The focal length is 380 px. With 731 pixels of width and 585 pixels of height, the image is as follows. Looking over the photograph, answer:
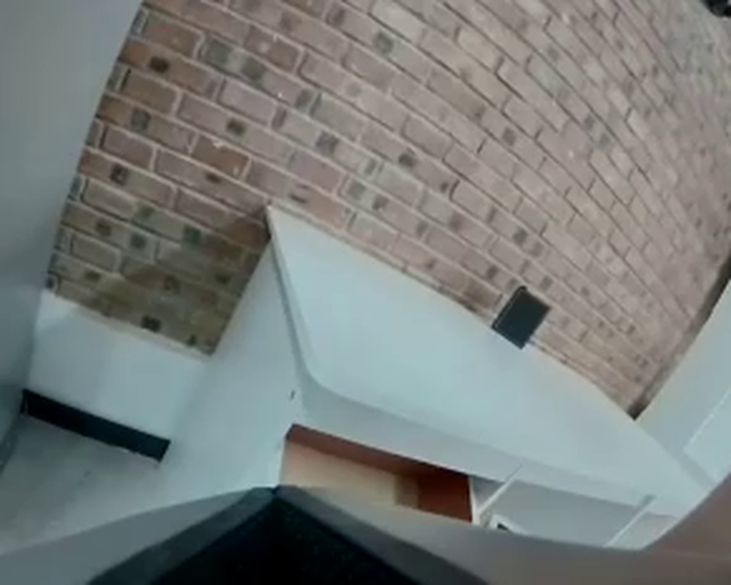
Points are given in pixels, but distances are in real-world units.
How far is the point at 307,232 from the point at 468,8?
609mm

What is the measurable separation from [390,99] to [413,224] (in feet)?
0.93

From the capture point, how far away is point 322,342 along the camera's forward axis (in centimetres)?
30.5

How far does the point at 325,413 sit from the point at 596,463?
1.402 ft

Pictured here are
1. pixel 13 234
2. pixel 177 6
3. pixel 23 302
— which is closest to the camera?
pixel 13 234

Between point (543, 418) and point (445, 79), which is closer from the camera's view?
point (543, 418)

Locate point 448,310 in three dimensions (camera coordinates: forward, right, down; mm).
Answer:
(841, 181, 38)

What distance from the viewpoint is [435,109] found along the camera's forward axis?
803 mm

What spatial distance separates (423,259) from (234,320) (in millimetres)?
473

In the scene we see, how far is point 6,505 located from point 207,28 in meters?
1.07

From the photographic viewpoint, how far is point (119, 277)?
71.3cm

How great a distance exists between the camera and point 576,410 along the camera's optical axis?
0.72 m

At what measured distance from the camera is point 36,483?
57.4cm

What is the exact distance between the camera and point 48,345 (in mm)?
675

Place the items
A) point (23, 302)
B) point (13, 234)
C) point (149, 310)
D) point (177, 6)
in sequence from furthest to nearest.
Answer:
point (149, 310) > point (177, 6) > point (23, 302) > point (13, 234)

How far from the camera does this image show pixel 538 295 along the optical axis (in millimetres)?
1109

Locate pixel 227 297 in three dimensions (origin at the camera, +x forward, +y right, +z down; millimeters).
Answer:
(816, -311, 10)

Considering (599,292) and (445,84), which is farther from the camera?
(599,292)

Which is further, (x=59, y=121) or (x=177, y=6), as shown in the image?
(x=177, y=6)

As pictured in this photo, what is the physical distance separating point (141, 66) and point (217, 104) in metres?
0.17

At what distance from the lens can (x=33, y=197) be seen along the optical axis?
0.40m

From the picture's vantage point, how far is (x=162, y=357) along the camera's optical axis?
792 millimetres

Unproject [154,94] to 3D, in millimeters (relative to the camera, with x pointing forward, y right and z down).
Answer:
(604, -386, -395)
